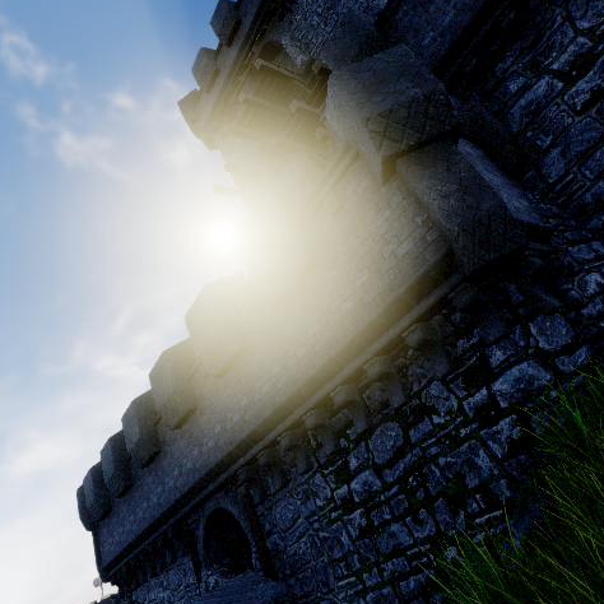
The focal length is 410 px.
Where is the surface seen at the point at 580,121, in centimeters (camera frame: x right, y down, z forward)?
(503, -326, 675)

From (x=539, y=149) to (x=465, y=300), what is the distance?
166 inches

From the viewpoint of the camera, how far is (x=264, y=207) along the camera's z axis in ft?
25.7

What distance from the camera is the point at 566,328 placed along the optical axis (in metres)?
5.44

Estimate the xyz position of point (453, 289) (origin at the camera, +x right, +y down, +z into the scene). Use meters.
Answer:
(2.10, -0.18, 5.48)

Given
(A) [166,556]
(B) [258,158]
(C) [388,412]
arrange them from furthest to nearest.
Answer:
(B) [258,158] > (A) [166,556] > (C) [388,412]

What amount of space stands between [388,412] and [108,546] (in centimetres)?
1570

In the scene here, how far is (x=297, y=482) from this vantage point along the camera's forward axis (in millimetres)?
8874

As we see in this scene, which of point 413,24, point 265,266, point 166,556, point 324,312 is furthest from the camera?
point 166,556

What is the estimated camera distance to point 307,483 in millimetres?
8615

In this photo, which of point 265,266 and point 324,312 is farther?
point 265,266

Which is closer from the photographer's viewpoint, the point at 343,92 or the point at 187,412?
the point at 343,92

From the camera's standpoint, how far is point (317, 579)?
8.45 m

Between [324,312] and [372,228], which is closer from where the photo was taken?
[372,228]

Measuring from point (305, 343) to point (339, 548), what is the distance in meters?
3.88

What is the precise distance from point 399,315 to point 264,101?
11992mm

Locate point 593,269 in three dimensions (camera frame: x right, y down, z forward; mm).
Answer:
(4562, -512, 5991)

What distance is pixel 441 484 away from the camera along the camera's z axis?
6182 millimetres

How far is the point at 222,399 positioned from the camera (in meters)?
10.3

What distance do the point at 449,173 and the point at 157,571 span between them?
15857mm

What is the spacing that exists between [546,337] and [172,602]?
14.4 m

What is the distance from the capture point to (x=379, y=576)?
721 cm

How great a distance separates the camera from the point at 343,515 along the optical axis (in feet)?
25.7
